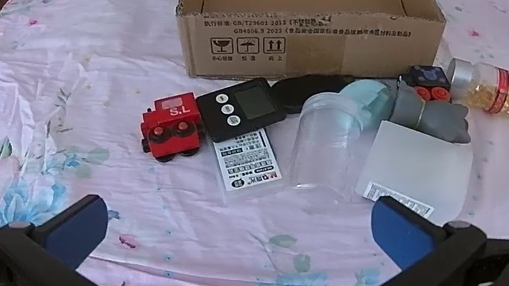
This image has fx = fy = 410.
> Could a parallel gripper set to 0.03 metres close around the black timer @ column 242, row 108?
No
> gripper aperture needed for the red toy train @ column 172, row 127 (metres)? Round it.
0.05 metres
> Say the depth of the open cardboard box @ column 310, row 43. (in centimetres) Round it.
36 centimetres
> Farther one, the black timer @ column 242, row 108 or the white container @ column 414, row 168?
The black timer
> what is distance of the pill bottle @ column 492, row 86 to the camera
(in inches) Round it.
13 inches
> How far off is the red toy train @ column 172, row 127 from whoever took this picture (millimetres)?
330 millimetres
